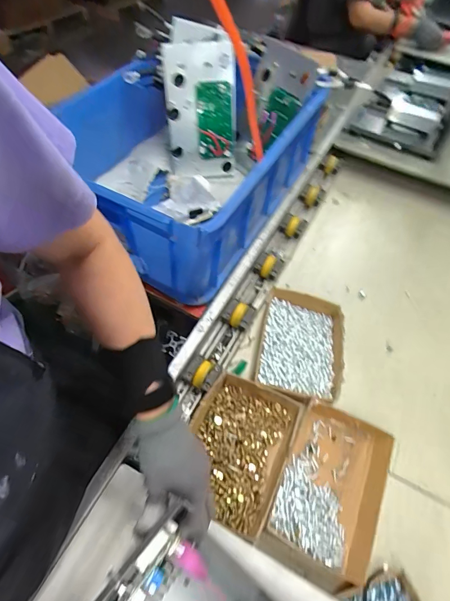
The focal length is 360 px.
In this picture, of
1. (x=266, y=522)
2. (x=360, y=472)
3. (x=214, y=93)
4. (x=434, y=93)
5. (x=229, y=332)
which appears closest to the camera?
(x=266, y=522)

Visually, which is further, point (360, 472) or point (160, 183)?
point (160, 183)

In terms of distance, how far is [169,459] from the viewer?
382 mm

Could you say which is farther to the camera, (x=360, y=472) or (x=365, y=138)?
(x=365, y=138)

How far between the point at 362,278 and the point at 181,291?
1.479 ft

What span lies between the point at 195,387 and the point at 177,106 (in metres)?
0.611

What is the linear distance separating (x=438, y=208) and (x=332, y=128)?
371 millimetres

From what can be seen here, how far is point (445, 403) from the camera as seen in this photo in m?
0.671

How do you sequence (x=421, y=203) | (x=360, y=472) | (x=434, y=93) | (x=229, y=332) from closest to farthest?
(x=360, y=472)
(x=229, y=332)
(x=421, y=203)
(x=434, y=93)

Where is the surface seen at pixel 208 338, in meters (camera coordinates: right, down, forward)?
(-0.030, 0.071, 0.676)

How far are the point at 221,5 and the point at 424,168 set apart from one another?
2.923 feet

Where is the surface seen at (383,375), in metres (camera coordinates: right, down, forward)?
(0.302, 0.143, 0.702)

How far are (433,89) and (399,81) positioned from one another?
116 mm

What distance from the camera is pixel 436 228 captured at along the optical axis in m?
0.949

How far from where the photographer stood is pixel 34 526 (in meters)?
0.342

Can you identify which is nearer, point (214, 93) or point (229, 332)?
point (229, 332)

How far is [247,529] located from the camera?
52.4 cm

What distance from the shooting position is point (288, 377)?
2.134 feet

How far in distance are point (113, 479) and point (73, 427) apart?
0.452 feet

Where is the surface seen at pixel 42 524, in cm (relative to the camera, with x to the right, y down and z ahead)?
(-18.1, 22.2, 35.5)

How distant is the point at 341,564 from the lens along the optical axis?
51.1 centimetres

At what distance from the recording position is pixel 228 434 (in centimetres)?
60.9

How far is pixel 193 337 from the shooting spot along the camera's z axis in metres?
0.623
